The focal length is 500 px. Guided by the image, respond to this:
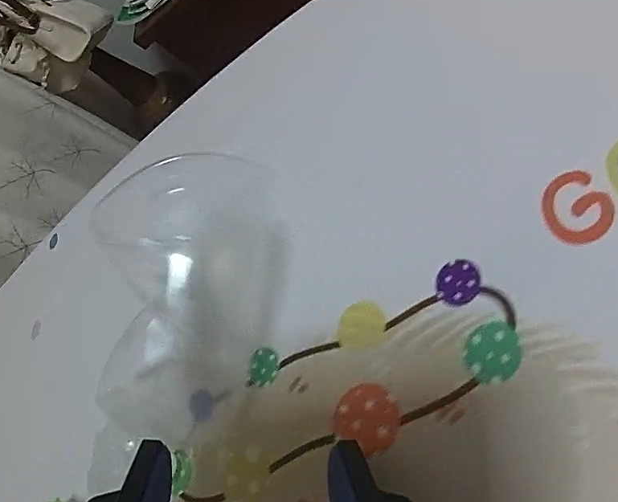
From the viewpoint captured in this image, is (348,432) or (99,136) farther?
(99,136)

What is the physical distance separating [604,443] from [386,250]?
7.8 centimetres

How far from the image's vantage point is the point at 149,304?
7.54 inches

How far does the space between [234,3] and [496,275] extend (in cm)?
84.3

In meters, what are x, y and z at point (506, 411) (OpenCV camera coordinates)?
(0.046, 0.035, 0.103)

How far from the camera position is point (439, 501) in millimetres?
102

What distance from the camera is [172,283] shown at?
187 millimetres

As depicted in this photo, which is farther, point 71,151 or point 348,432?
point 71,151

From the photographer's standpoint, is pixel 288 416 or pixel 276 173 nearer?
pixel 288 416

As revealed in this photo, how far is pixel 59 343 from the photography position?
229mm

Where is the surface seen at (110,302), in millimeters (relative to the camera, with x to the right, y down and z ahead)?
(-90, 22, 211)

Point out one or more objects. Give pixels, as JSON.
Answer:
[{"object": "clear plastic bottle", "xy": [181, 328]}]

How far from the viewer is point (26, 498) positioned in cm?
20.1

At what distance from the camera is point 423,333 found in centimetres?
12.3

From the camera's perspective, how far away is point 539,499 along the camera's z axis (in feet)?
0.29

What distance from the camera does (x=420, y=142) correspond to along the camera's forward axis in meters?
0.15

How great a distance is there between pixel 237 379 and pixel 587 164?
0.398ft

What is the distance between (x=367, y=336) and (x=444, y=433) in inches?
1.36
